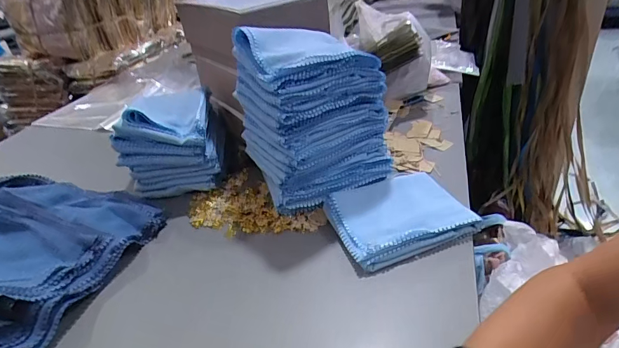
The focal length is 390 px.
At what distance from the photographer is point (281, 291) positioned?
57.0 centimetres

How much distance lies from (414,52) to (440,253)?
57.0 cm

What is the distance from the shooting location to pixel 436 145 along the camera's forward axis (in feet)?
2.66

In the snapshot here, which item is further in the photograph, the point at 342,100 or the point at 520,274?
the point at 520,274

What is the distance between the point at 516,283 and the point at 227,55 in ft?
2.97

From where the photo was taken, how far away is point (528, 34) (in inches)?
44.25

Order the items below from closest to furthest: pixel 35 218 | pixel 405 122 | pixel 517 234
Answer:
pixel 35 218 < pixel 405 122 < pixel 517 234

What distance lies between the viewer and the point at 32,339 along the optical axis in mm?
479

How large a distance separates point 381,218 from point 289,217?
154 millimetres

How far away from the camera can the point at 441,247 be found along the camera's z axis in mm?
564

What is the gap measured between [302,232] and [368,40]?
0.71 meters

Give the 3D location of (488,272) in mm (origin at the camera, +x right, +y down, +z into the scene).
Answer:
(490, 270, 1075)

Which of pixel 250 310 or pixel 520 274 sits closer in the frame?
pixel 250 310

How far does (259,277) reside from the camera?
0.56 meters

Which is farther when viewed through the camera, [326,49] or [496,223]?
[496,223]

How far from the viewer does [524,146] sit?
49.02 inches

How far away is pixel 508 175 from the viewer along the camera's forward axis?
1269 mm

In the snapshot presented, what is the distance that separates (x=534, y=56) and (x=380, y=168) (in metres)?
0.78

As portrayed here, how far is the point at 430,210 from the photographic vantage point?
599 millimetres

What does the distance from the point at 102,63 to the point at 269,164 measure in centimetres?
118.4

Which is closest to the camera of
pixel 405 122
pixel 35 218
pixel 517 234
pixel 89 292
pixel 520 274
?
pixel 89 292

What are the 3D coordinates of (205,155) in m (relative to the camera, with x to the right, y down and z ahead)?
(-0.188, -0.034, 0.710)

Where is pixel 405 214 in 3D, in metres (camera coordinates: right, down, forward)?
(0.146, 0.061, 0.598)
